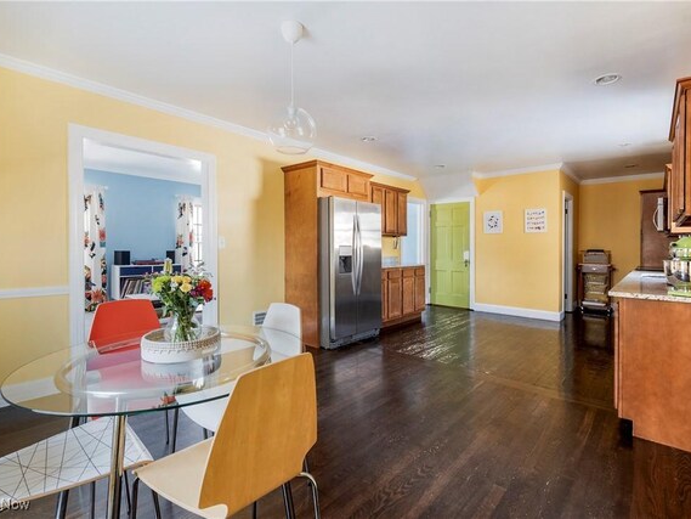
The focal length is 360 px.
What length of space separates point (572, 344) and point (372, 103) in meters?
3.70

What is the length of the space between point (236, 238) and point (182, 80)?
165 centimetres

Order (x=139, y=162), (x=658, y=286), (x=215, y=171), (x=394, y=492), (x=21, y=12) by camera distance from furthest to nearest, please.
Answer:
(x=139, y=162)
(x=215, y=171)
(x=658, y=286)
(x=21, y=12)
(x=394, y=492)

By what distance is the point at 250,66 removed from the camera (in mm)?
2718

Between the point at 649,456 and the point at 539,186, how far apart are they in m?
4.73

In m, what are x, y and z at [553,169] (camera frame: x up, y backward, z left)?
(1.44, -5.74, -3.33)

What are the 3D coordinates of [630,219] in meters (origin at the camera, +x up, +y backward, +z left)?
(0.73, -6.52, -5.21)

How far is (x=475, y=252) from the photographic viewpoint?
673cm

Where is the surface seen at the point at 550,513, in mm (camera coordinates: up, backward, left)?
(-1162, -1641, -941)

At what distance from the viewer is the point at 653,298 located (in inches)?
86.9

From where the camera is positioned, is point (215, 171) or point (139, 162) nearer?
point (215, 171)

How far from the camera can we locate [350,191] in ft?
15.3

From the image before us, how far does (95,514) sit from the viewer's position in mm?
1679

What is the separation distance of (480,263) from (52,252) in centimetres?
614

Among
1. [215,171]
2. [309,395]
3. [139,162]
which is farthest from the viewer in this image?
[139,162]

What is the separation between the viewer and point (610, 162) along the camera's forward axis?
5.58 metres

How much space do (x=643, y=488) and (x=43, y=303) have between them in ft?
13.5

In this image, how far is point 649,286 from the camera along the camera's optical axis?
111 inches

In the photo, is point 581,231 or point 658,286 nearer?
point 658,286

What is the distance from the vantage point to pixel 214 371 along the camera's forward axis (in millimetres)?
1586

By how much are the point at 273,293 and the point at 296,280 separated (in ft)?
1.08

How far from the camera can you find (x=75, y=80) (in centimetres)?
297

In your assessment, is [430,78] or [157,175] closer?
[430,78]
